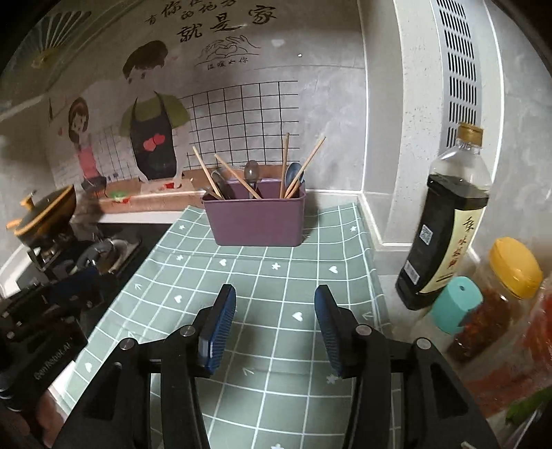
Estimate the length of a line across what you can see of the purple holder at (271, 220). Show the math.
Actual size ≈ 18.1 cm
Edge pixels: (205, 211), (303, 213)
Size in the image = √((303 - 205)² + (213 - 211)²) = 98 px
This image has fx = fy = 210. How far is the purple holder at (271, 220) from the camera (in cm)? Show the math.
Distance from the camera = focal length · actual size / size in the image = 210 · 18.1 / 98 = 38.8 cm
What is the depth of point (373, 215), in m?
0.379
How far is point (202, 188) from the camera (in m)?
0.538
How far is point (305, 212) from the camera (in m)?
0.504
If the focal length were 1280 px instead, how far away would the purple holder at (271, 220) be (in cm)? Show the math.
Distance from the camera = focal length · actual size / size in the image = 1280 · 18.1 / 98 = 236.4 cm
